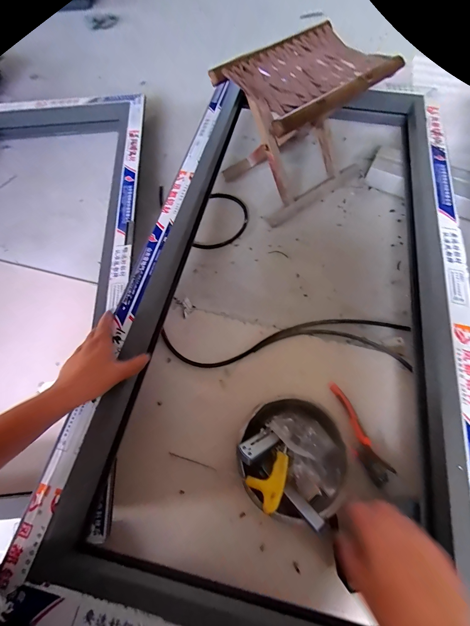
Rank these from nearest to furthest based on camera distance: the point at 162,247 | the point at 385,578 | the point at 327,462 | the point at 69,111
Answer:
the point at 385,578 < the point at 327,462 < the point at 162,247 < the point at 69,111

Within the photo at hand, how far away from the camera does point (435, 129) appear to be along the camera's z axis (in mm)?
655

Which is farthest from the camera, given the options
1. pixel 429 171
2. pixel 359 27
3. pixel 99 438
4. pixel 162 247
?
pixel 359 27

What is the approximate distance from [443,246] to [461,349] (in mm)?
203

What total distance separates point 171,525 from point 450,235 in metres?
0.72

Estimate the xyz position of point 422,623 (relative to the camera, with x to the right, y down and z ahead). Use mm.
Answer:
(134, 222, 196)

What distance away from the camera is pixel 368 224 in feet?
2.34

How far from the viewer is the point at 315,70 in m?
0.55

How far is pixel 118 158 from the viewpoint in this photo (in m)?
0.71

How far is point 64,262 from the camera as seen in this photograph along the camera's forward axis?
3.644 ft

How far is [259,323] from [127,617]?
466 millimetres

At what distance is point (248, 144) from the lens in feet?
2.94

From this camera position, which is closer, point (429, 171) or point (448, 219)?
point (448, 219)

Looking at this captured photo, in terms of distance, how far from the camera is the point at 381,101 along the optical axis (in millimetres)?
723

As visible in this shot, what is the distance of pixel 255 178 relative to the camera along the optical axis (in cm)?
77.3

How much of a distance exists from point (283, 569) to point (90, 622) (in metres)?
0.28

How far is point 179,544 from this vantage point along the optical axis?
44.6cm

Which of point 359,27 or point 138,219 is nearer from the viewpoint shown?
point 138,219

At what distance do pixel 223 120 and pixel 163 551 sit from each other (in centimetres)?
91.1

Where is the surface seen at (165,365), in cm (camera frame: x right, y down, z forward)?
(-14.4, 10.8, 56.9)

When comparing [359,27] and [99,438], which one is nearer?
[99,438]

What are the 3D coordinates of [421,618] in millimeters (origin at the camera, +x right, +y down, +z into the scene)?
(135, 221, 198)

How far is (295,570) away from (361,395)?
0.31 m
